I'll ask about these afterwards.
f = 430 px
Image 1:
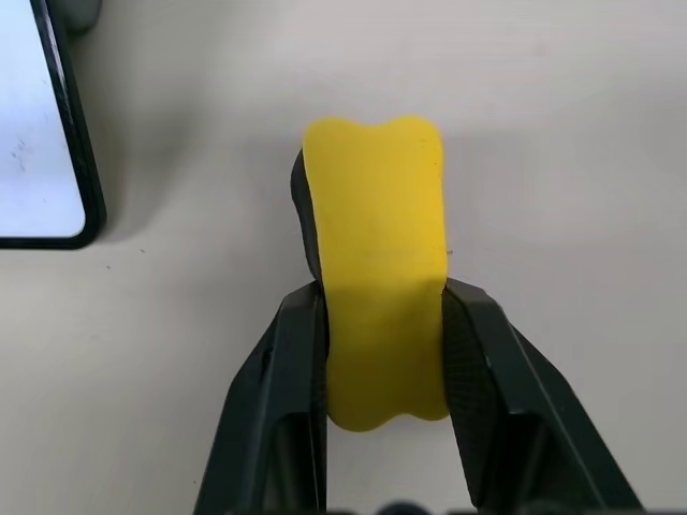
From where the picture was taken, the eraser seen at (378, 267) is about 85 mm away.
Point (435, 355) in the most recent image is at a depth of 88 mm.
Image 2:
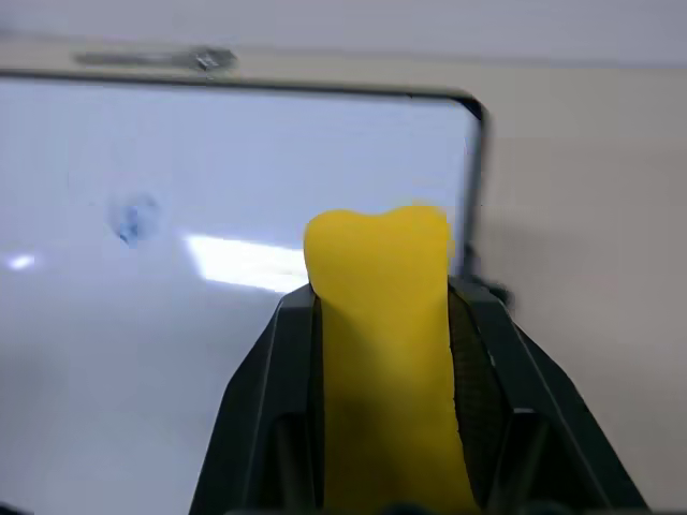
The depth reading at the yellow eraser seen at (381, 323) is 85 mm.
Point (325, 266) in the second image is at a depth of 87 mm.
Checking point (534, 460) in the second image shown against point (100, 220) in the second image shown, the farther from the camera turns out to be point (100, 220) in the second image shown.
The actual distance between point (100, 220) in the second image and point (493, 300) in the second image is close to 179 mm.
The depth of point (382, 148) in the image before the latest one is 90 mm.
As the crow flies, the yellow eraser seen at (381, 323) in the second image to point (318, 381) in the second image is 21 mm.
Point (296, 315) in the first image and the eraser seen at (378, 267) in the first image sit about 20 mm from each other.
